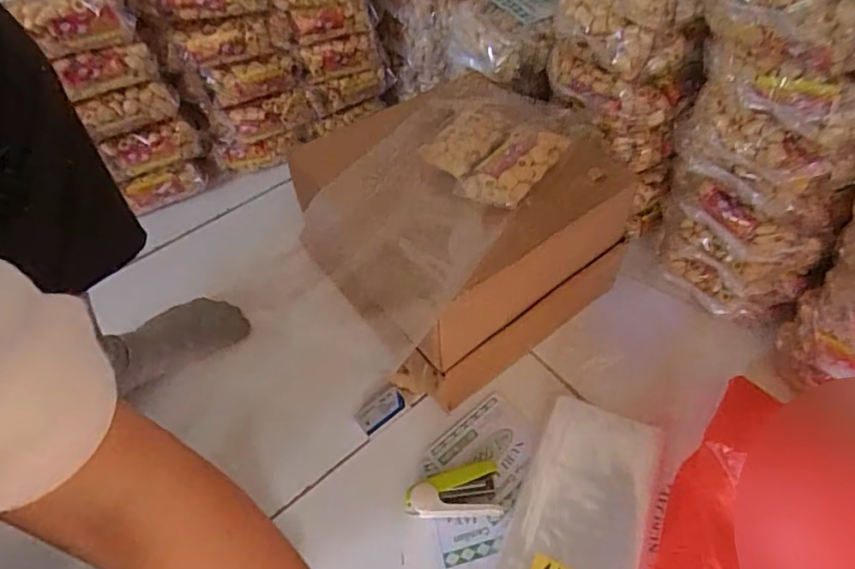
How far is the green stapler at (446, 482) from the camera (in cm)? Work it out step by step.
Edges: (408, 512), (499, 505)
True span: about 8.7 cm
Span in the image = sqrt((499 - 408)^2 + (512 - 505)^2) = 91 px
Focal length: about 540 px
Depth = focal length * true span / span in the image = 540 * 8.7 / 91 = 51.6 cm
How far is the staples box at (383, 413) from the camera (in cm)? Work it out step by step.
Edges: (359, 425), (402, 391)
True span: about 5.7 cm
Span in the image = sqrt((402 - 359)^2 + (425 - 391)^2) = 55 px
Depth = focal length * true span / span in the image = 540 * 5.7 / 55 = 56.0 cm
